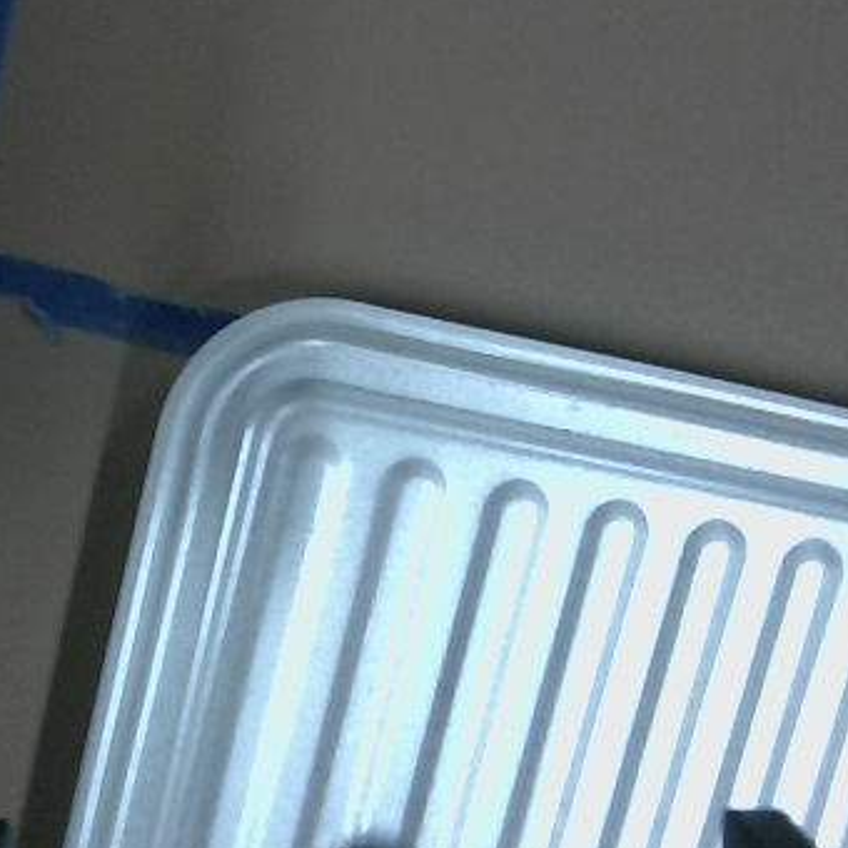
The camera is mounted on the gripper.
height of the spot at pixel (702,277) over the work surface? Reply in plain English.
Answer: Its height is 0.0 centimeters.
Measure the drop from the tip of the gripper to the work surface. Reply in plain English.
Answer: The tips are 6.4 centimeters up.
